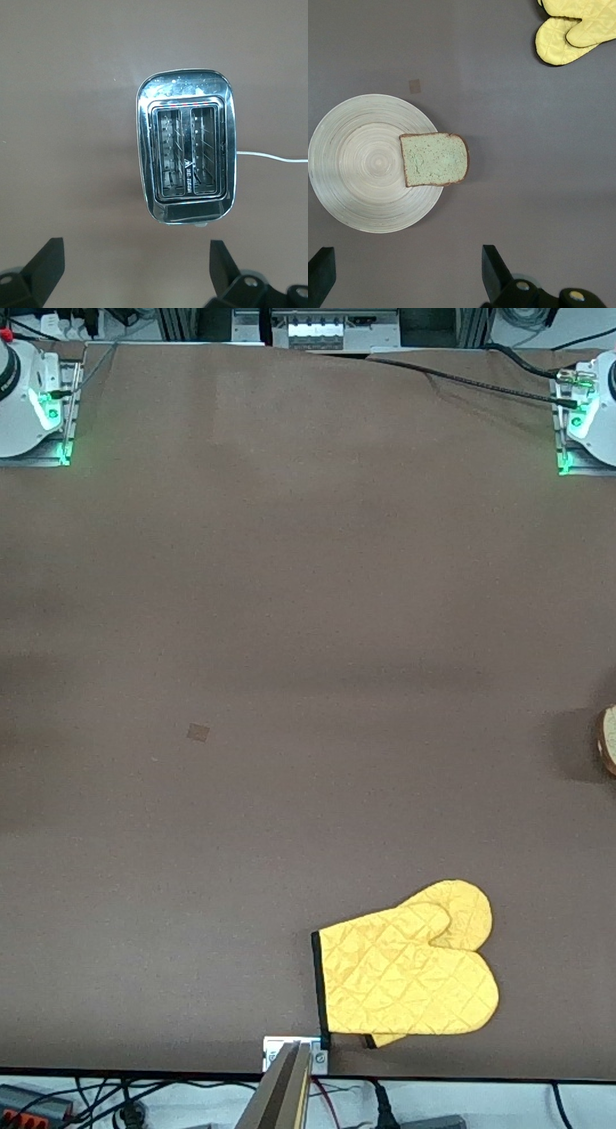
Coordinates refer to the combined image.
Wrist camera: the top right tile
**Question:** How much farther forward along the tool axis is the bread at (434, 160) than the fingertips in inches? Digits only.
**Answer:** 14.0

**Question:** State the lateral offset of the bread at (434, 160) with respect to the gripper tips. Give it in inches.
**Answer:** right by 1.1

**Question:** does the gripper need to shift left to line up with the plate at (356, 164)
Reply YES or NO.
**Answer:** YES

**Question:** Determine the axial distance between the fingertips and the plate at (356, 164). Give it in inches. Digits only.
**Answer:** 15.9

